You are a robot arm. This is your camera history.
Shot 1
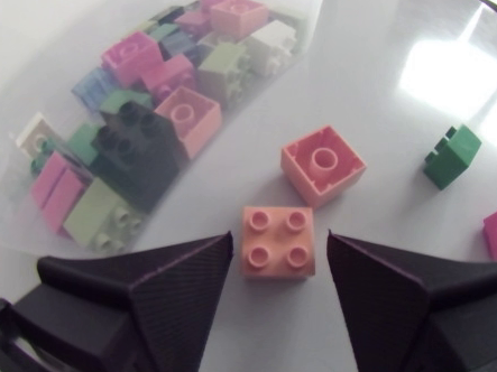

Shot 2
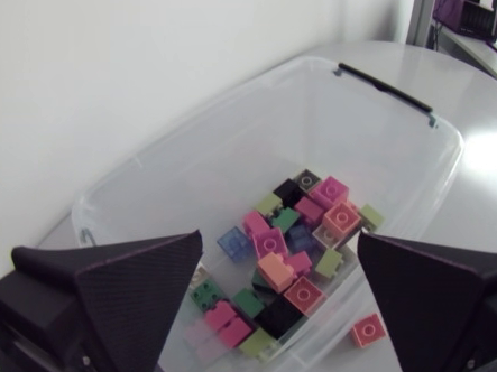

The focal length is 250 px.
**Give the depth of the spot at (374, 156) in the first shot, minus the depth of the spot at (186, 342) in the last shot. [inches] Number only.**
-4.3

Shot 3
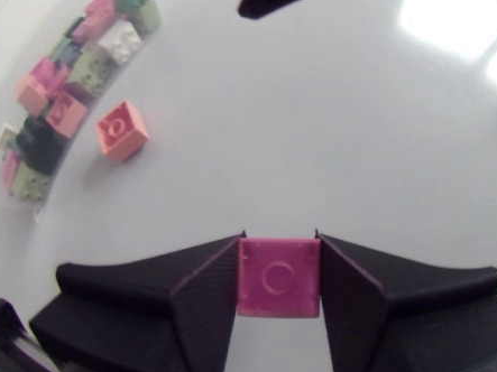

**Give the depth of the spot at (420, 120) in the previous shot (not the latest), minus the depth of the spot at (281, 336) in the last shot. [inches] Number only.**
2.1

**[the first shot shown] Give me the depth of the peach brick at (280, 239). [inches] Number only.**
4.0

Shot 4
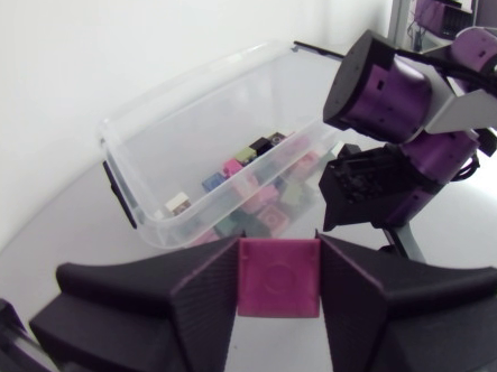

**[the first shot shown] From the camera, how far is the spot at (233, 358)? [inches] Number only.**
4.0

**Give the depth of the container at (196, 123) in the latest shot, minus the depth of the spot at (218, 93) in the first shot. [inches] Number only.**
7.1

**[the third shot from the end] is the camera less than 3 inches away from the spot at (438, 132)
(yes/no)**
no

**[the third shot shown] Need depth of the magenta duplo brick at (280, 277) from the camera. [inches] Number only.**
3.6

